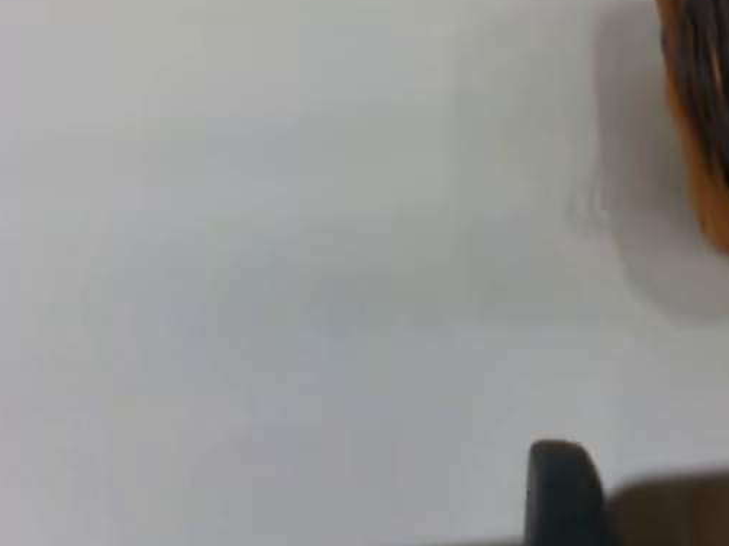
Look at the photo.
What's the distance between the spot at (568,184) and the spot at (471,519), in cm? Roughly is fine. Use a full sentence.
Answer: The Euclidean distance from the spot at (568,184) to the spot at (471,519) measures 20 cm.
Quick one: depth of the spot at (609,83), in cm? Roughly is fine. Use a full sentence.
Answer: The distance between the lens and the spot at (609,83) is 54 cm.
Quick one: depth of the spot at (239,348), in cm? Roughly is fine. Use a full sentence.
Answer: The spot at (239,348) sits 49 cm from the camera.
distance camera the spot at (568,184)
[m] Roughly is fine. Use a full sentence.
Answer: The spot at (568,184) is at a depth of 0.52 m.
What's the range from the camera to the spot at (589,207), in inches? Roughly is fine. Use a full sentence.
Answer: The z-distance from the camera to the spot at (589,207) is 20 in.
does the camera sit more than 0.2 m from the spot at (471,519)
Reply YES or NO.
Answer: YES
